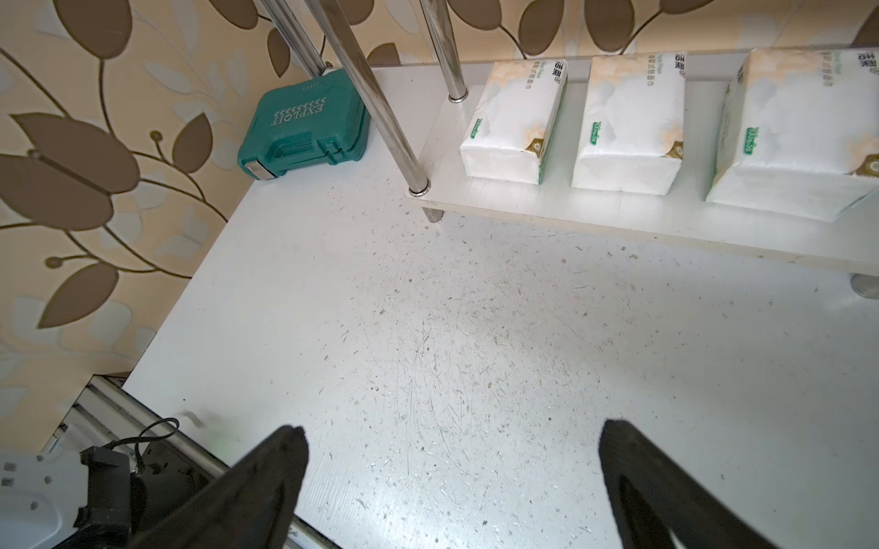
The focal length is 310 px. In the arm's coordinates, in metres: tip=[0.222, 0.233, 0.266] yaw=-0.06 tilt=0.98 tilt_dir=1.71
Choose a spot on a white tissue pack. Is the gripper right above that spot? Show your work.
White tissue pack: pixel (798, 143)
Where the gripper would land: (517, 444)
Offset right in the image: about 0.245 m
Offset up in the image: about 0.195 m
Image right, in the arm's axes = (cos(yaw), sin(yaw)) = (cos(-0.06), sin(-0.06)) = (0.998, -0.060)
Image up, in the arm's axes = (-sin(yaw), cos(yaw)) = (0.060, 0.998)
Move = offset right * image right + offset up * image up = 0.245 * (0.998, -0.060) + 0.195 * (0.060, 0.998) = (0.256, 0.180) m
Target = tip + move = (0.222, 0.233) + (0.256, 0.180) = (0.478, 0.413) m
Distance to move = sqrt(0.256^2 + 0.180^2) = 0.313 m
Lined up (within 0.02 m)? 0.313 >= 0.02, so no
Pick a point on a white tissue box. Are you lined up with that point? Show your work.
White tissue box: pixel (630, 155)
Where the gripper would land: (517, 444)
Offset right in the image: about 0.133 m
Offset up in the image: about 0.219 m
Image right, in the arm's axes = (cos(yaw), sin(yaw)) = (cos(-0.06), sin(-0.06)) = (0.998, -0.060)
Image up, in the arm's axes = (-sin(yaw), cos(yaw)) = (0.060, 0.998)
Move = offset right * image right + offset up * image up = 0.133 * (0.998, -0.060) + 0.219 * (0.060, 0.998) = (0.146, 0.211) m
Target = tip + move = (0.222, 0.233) + (0.146, 0.211) = (0.368, 0.444) m
Distance to move = sqrt(0.146^2 + 0.211^2) = 0.257 m
Lined up (within 0.02 m)? 0.257 >= 0.02, so no
